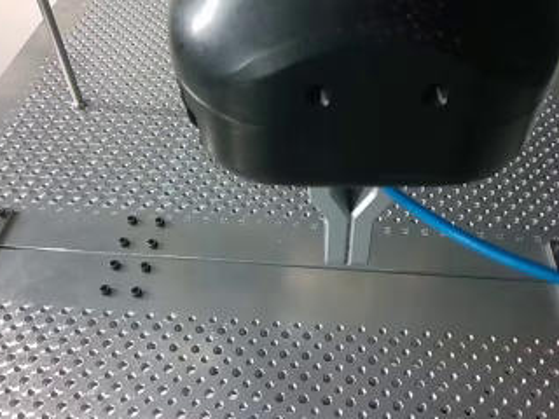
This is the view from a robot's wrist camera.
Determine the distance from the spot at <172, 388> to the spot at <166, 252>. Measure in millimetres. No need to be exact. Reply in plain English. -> 149 mm or so.
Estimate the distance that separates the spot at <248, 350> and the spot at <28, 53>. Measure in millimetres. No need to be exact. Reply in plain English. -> Straight line: 592 mm.
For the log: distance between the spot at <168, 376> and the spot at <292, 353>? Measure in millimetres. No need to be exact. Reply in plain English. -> About 110 mm.
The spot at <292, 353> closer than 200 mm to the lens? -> No
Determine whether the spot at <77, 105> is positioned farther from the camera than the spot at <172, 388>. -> Yes
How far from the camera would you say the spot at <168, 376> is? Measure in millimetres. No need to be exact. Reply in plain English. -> Somewhere near 465 mm.
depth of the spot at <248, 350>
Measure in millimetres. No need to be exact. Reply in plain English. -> It's about 479 mm away.
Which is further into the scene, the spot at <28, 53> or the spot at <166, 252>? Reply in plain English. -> The spot at <28, 53> is more distant.
